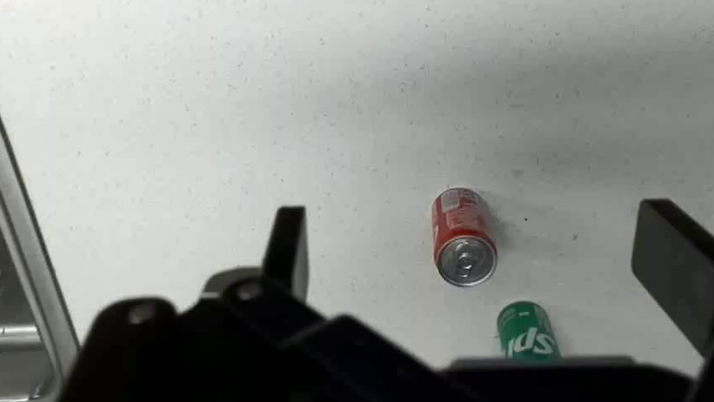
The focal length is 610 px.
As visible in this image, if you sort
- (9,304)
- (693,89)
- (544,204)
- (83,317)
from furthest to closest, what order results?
1. (9,304)
2. (83,317)
3. (544,204)
4. (693,89)

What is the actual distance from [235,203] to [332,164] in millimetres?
118

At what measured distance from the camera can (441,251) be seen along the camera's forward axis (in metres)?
0.56

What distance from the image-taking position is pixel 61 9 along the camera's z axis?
1.937ft

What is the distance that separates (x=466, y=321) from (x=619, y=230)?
0.20 metres

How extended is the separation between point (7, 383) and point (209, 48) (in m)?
0.58

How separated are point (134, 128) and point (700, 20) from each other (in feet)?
1.84

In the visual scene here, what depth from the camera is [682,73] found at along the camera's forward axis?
0.57m

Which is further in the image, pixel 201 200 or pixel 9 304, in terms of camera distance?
pixel 9 304

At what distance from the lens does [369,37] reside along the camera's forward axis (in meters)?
0.58

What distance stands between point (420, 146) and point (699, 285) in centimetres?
49.4

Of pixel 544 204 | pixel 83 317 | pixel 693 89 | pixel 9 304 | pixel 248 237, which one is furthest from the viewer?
pixel 9 304

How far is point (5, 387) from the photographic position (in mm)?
847

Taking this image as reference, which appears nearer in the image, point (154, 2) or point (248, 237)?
point (154, 2)

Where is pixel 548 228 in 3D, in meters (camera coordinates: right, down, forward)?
(0.202, 0.028, 0.648)

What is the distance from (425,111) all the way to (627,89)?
7.61 inches

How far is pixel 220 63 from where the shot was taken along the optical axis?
1.968 feet

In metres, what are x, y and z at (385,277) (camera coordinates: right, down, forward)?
(0.032, 0.084, 0.690)

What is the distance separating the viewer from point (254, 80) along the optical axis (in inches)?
23.77

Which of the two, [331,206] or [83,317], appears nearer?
[331,206]

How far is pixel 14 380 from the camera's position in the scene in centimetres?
85.5

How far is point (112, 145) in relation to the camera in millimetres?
648

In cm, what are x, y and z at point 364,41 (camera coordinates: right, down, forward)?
(0.7, -15.4, 57.8)
